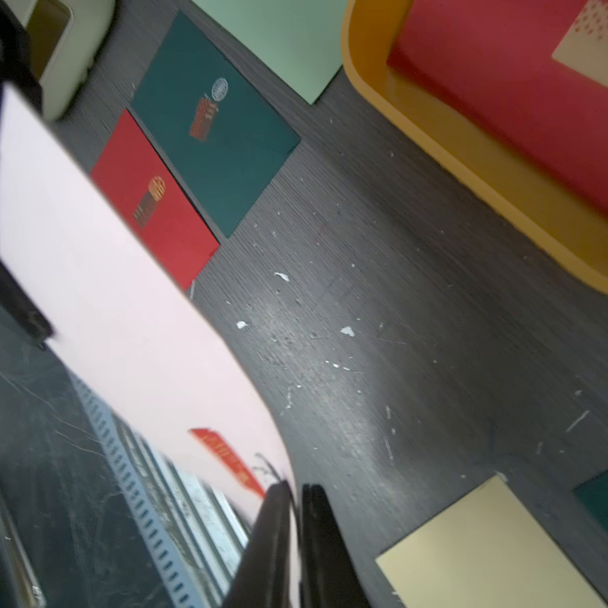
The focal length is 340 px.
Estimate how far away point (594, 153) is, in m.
0.195
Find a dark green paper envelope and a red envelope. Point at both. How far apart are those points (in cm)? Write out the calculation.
Dark green paper envelope: pixel (227, 167), depth ≈ 33.8 cm
Red envelope: pixel (133, 178), depth ≈ 40.6 cm
Gap in the image plane ≈ 12.9 cm
Depth gap = 40.6 - 33.8 = 6.8 cm
Distance = √(gap in the image plane² + depth gap²) = √(12.9² + 6.8²) = 14.6 cm
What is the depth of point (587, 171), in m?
0.199
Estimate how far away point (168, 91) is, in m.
0.379
